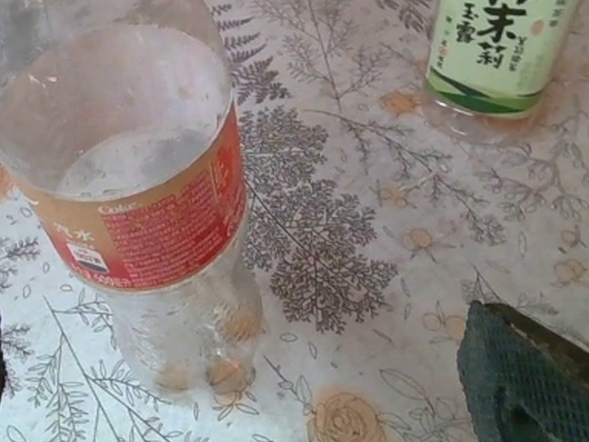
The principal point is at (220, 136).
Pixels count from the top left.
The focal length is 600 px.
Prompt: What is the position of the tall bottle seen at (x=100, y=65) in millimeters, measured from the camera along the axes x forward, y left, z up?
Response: (123, 25, 15)

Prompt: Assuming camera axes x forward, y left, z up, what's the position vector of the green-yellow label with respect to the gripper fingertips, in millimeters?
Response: (167, -123, 85)

